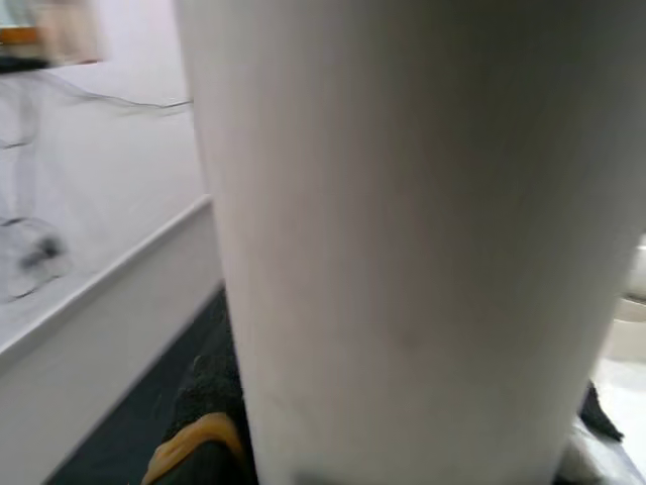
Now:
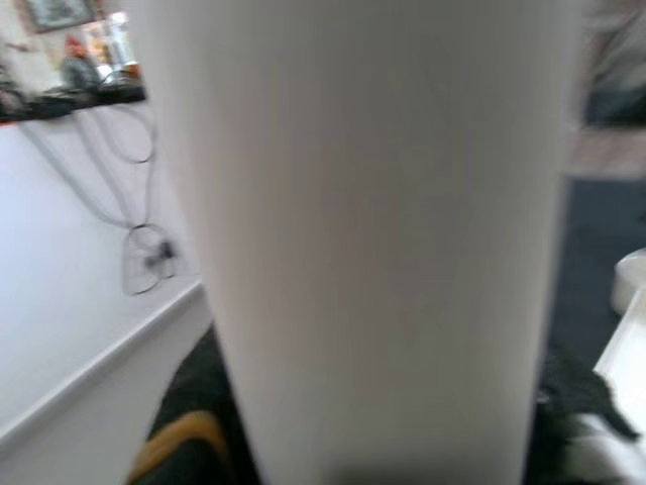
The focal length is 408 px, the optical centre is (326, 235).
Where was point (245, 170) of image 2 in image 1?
out of view
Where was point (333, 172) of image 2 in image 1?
out of view
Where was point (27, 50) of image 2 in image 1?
out of view
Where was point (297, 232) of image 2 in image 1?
out of view
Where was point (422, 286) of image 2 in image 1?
out of view
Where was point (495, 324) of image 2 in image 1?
out of view
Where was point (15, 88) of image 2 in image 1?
out of view
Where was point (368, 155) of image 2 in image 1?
out of view
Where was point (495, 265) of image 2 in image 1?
out of view
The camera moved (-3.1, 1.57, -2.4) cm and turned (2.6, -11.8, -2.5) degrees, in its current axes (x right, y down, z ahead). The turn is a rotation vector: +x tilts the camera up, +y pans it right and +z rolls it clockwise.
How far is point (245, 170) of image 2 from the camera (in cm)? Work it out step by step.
In image 1: out of view, so can't triangulate
Depth ≈ 5.1 cm
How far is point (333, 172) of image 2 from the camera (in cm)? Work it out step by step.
In image 1: out of view, so can't triangulate
Depth ≈ 4.9 cm
